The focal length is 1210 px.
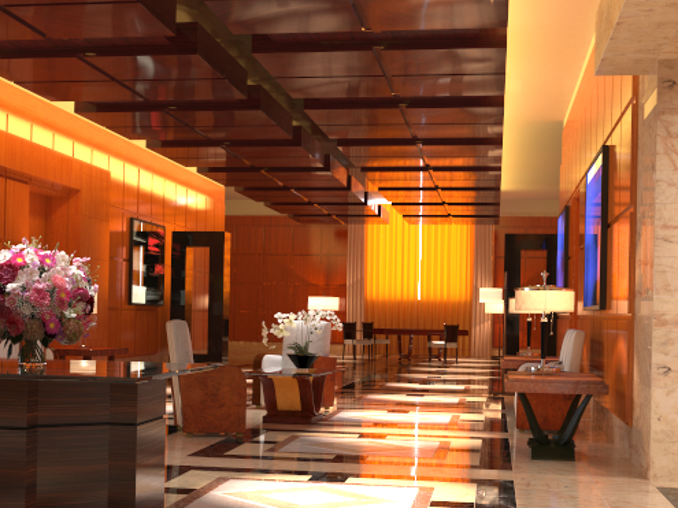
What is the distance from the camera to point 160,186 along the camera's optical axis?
2176 cm

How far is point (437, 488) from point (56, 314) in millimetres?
2664

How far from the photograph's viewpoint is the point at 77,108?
45.1 ft

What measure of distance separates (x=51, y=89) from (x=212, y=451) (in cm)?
504

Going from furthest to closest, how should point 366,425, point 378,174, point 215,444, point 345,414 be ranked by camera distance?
point 378,174 → point 345,414 → point 366,425 → point 215,444

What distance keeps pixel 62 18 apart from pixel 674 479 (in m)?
5.58

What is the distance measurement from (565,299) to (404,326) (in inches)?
923

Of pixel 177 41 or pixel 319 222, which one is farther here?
pixel 319 222

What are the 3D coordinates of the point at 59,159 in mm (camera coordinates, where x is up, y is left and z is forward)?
(1274, 3764, 16208)

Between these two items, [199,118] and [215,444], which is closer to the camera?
[215,444]

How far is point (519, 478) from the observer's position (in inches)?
311

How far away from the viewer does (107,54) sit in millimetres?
10725

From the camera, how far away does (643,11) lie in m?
6.87

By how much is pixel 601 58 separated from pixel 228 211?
26.0 metres

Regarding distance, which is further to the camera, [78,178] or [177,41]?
[78,178]

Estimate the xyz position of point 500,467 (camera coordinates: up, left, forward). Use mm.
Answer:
(-1482, -1116, 8447)

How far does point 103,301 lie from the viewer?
1809 centimetres

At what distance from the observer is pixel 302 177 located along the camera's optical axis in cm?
1997

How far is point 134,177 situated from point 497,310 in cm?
1376

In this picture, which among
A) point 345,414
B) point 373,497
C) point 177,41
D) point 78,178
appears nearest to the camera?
point 373,497

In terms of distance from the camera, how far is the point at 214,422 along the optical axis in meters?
9.89

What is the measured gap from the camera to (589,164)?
13210mm

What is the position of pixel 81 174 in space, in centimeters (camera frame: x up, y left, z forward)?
(113, 366, 1709)
